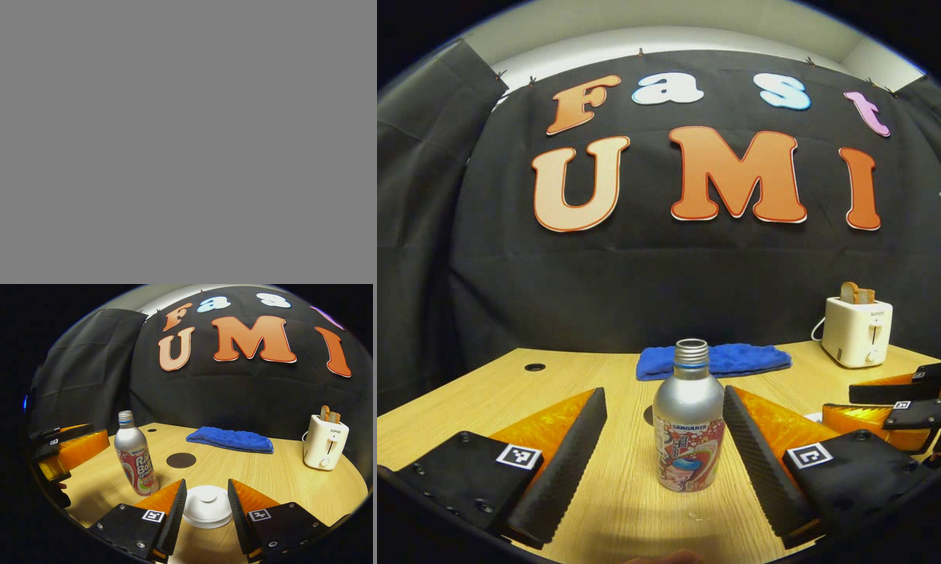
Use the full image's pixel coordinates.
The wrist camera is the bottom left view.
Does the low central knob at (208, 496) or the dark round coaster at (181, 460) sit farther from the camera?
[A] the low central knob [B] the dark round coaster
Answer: B
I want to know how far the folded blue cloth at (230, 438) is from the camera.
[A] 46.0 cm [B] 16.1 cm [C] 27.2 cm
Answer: A
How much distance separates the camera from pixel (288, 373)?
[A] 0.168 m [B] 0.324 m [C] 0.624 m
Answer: B
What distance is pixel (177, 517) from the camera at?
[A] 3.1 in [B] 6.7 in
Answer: A
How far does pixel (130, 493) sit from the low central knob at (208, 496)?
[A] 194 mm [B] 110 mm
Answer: A
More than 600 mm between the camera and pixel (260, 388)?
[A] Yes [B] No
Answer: B
